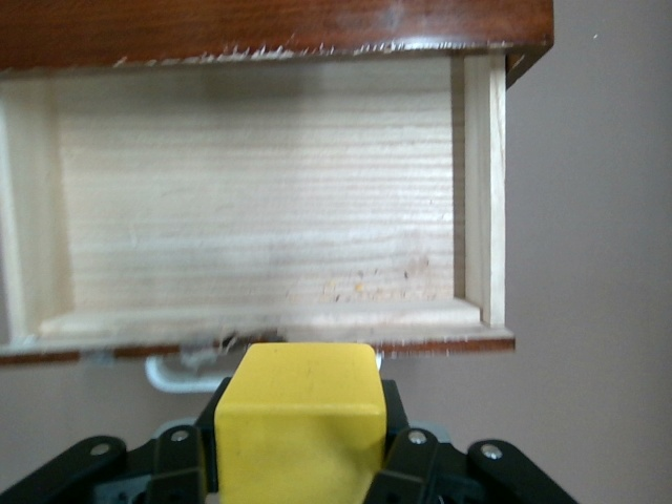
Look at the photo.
The vector from the block near 298,421 to point 442,23 has a length of 20.8 cm.
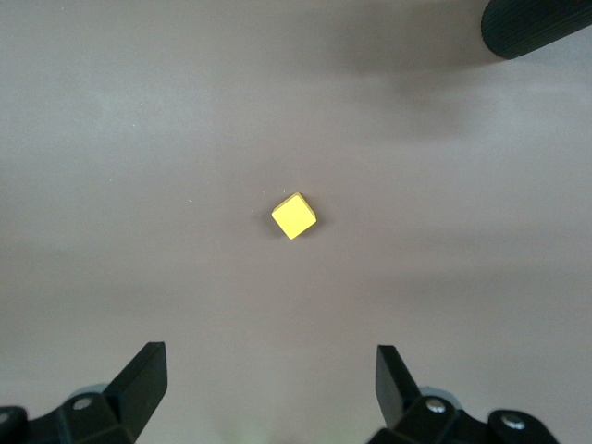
The vector from point 264,61 to the block near 294,215 has a length of 23.7 cm.
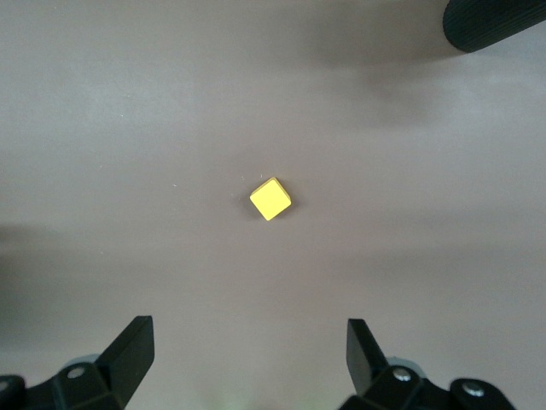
The vector from the block near 270,197 to point 533,262 has a length of 49.5 cm.
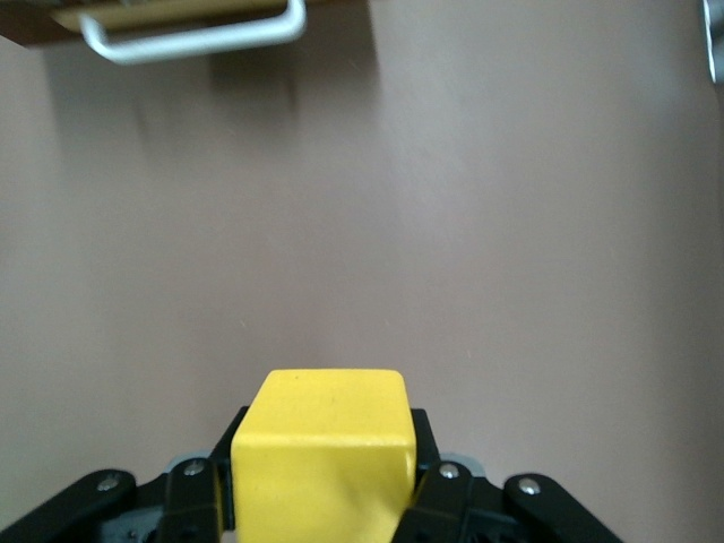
The vector from point 471,190 to the block near 324,449 has a length of 40.6 cm.
